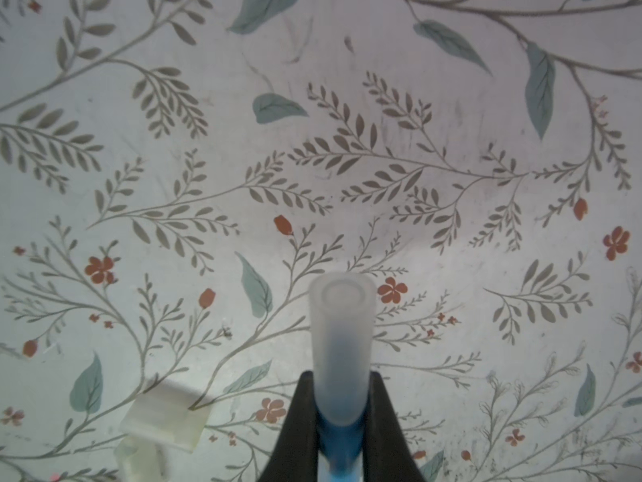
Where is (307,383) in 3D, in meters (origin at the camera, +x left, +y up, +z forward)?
(0.004, -0.042, 0.086)

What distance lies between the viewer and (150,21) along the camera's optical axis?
11.2 cm

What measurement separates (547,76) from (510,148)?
0.034 metres

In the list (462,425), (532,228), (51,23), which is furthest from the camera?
(462,425)

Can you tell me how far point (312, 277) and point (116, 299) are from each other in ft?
0.308

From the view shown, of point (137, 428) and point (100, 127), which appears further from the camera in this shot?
point (137, 428)

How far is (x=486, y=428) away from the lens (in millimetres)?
162

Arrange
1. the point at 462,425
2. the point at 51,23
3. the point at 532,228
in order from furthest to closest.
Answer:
the point at 462,425 → the point at 532,228 → the point at 51,23

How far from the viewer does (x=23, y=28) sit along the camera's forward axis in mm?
112

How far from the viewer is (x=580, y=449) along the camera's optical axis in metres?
0.169

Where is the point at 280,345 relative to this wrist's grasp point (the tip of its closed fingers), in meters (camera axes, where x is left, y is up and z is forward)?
(0.029, -0.002, 0.050)

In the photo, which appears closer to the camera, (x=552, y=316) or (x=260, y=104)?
(x=260, y=104)

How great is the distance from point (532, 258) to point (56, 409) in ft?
0.850

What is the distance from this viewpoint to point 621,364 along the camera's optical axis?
0.507 feet

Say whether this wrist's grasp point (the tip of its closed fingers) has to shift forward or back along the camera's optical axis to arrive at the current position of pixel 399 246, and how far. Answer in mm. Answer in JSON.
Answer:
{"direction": "forward", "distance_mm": 39}

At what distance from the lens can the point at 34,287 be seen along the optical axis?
0.443ft

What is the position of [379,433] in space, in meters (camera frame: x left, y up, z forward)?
(-0.015, -0.045, 0.067)

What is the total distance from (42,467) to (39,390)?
4.4cm

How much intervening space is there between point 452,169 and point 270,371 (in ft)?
0.446

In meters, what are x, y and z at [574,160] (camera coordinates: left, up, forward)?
(-0.131, 0.039, 0.127)

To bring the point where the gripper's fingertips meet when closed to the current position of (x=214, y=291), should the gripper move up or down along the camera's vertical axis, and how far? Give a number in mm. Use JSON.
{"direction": "up", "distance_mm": 26}

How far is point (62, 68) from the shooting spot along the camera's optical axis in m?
0.116

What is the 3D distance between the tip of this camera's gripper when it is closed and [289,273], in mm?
58

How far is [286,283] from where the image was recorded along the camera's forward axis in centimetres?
13.8

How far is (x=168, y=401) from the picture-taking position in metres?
0.147

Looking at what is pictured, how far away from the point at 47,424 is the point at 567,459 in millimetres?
310
